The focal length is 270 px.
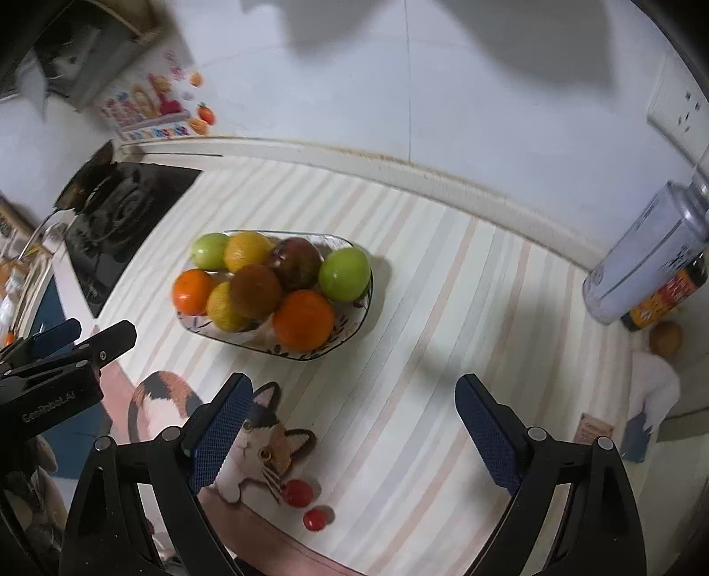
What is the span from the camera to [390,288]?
0.329 meters

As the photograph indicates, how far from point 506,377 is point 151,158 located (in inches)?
41.87

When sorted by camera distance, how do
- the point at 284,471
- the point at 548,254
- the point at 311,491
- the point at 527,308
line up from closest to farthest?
the point at 311,491 < the point at 284,471 < the point at 527,308 < the point at 548,254

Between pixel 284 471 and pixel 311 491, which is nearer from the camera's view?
pixel 311 491

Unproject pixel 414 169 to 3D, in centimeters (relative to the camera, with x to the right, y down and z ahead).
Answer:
(8.8, -18.9, 35.4)

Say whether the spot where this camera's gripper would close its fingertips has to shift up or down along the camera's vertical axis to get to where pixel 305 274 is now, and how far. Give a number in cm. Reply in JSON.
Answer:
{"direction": "up", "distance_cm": 6.6}

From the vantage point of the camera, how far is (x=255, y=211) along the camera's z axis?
417mm

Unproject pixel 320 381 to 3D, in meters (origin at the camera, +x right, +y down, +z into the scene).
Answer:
(-0.036, 0.088, 0.292)

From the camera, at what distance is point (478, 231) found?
0.349 m

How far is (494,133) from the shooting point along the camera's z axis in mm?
245

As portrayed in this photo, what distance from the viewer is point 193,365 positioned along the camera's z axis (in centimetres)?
31.6

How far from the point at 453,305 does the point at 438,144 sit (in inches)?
8.24

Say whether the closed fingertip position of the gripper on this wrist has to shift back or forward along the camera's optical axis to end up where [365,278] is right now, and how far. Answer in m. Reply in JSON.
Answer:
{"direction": "forward", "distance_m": 0.152}

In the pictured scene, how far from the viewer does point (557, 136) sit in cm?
19.6

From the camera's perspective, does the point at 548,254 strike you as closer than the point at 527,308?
No

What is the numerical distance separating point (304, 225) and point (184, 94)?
44.9 cm

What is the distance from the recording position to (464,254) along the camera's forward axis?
1.103 feet

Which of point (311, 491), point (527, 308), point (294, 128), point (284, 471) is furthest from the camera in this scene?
point (294, 128)

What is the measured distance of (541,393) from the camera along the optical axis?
0.250 meters

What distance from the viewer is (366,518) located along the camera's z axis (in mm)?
221

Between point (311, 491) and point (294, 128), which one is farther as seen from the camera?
point (294, 128)

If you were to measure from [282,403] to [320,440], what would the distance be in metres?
0.059

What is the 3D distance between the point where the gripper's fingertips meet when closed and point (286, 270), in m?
0.183

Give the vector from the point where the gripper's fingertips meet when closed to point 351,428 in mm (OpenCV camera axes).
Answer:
(-3, 96, 137)

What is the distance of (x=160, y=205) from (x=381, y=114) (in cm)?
50.5

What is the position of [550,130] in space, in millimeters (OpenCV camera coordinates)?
(215, -186, 196)

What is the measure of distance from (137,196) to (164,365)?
0.472m
